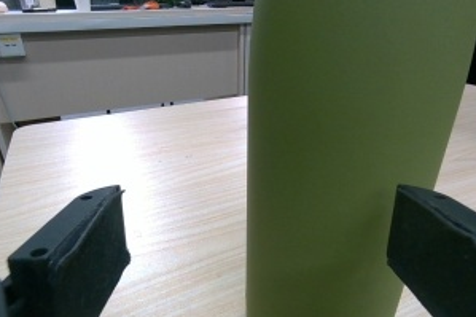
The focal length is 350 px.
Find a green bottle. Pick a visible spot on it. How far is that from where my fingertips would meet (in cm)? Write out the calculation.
Where the fingertips would meet: pixel (258, 201), depth ≈ 11.4 cm
Green bottle: pixel (362, 51), depth ≈ 9.0 cm
Ahead = object depth - fingertip depth = 9.0 - 11.4 = -2.4 cm
Right of the fingertips ≈ 2.5 cm
Down from the fingertips ≈ -4.0 cm
Distance = sqrt(ahead^2 + right^2 + down^2) = sqrt((-2.4)^2 + 2.5^2 + (-4.0)^2) = 5.3 cm
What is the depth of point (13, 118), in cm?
149.3
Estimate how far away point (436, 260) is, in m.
0.07
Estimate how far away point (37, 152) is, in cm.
40.4
